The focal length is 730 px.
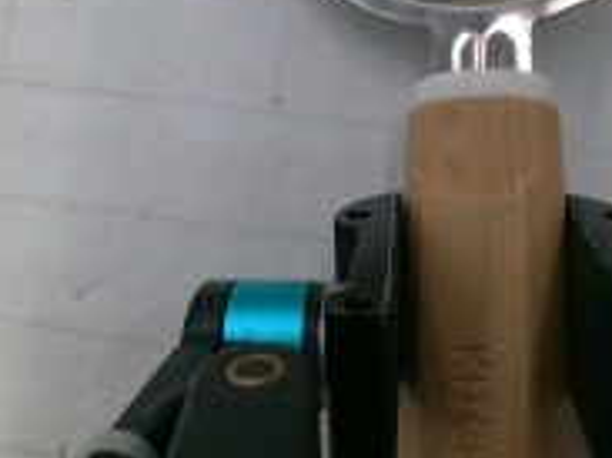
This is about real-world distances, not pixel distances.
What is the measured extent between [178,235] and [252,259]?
13 mm

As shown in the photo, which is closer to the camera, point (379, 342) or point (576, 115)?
point (379, 342)

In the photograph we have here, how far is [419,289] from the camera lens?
85 mm

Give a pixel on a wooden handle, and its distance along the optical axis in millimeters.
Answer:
(483, 322), 80 millimeters

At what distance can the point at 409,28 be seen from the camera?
11.3cm

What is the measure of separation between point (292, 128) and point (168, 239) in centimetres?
2.7

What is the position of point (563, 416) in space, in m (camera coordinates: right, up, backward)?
(0.030, -0.022, -0.081)

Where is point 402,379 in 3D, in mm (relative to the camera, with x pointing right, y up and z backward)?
(12, -18, -86)

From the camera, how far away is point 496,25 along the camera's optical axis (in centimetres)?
9.4

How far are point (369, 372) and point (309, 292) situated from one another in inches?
0.47

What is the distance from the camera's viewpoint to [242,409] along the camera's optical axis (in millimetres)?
62

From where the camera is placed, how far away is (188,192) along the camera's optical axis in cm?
12.1

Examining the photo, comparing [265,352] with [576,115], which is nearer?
[265,352]

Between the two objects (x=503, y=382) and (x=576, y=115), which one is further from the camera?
(x=576, y=115)

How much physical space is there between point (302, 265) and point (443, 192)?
0.036 metres

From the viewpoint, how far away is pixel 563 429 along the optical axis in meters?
0.081

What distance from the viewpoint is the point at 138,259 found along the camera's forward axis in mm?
121

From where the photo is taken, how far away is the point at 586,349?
0.077 metres
